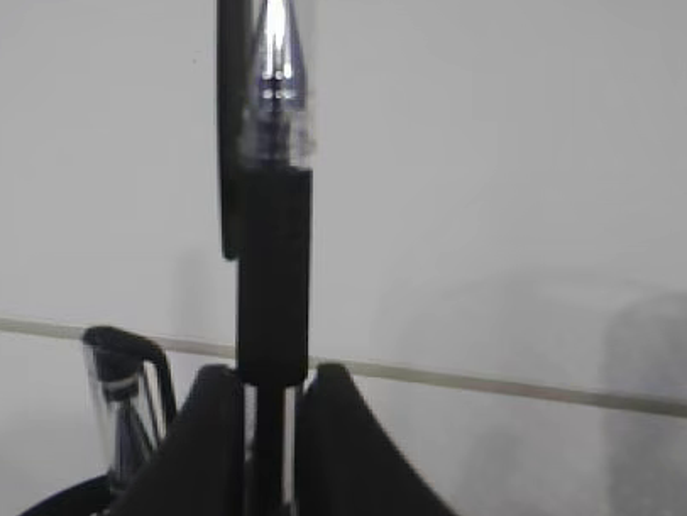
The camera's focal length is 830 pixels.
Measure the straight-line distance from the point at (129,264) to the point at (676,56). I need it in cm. Somewhere around 31.9 centimeters.
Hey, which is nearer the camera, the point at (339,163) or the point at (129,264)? The point at (129,264), it seems.
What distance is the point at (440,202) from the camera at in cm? The depth is 37.2 centimeters.
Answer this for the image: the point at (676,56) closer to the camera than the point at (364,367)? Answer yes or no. No.
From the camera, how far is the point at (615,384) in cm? Approximately 30.5 centimeters.
